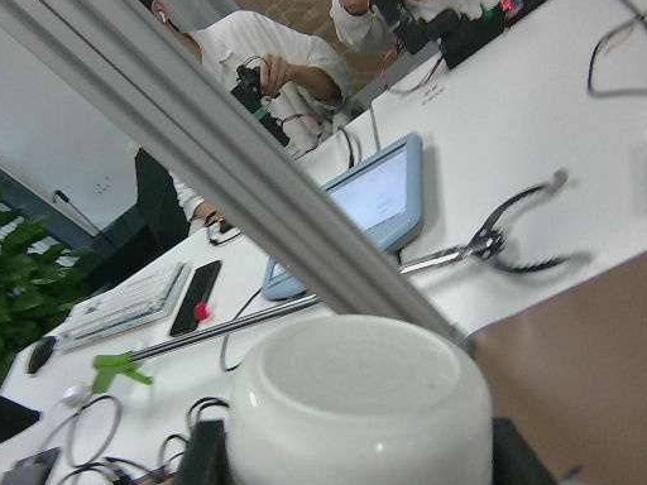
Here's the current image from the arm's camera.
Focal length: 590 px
Estimate the camera's range to the spot at pixel (561, 346). Answer in millimeters. Number only.
493

How far away from the viewer does the spot at pixel (191, 59) sit? Answer in millimeters. Number only.
365

How far away from the viewer does the spot at pixel (343, 442) sit? Answer in millimeters. Number only.
109

I'd like the distance from the camera to the spot at pixel (223, 437). Answer in millimeters. Number only.
146

Is the spot at pixel (3, 273) nearer the camera than the spot at pixel (375, 392), or is it the reverse?
spot at pixel (375, 392)

Is the spot at pixel (564, 390) more than 900 mm from where the picture was taken? (yes/no)
No

Quick check: how far is the spot at pixel (191, 59) from the spot at pixel (561, 346)? Answer in millimeters. Number only.
367

